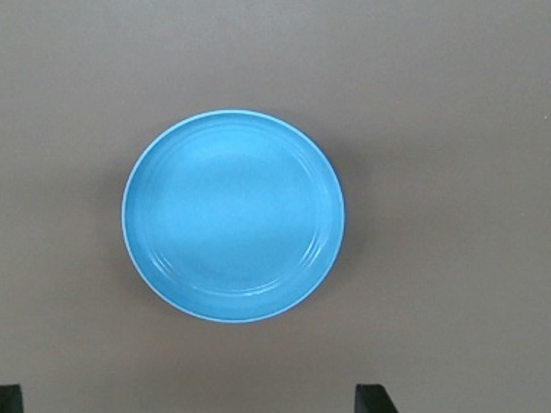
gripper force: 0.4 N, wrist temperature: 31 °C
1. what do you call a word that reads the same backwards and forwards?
it's called a palindrome, like "level".
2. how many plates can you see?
just one
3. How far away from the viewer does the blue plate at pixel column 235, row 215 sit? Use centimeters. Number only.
51.7
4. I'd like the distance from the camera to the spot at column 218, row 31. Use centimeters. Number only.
47.6
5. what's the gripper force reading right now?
the gripper force is 0.4 N.
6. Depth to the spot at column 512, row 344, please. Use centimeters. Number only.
57.5
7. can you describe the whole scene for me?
a round blue plate sits on a plain grey-brown surface, seen from above. two dark gripper tips poke in at the bottom edge, and there are soft shadows around the plate.
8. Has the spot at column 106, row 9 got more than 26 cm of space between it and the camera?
Yes.
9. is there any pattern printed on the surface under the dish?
no, it looks plain with no printed pattern.
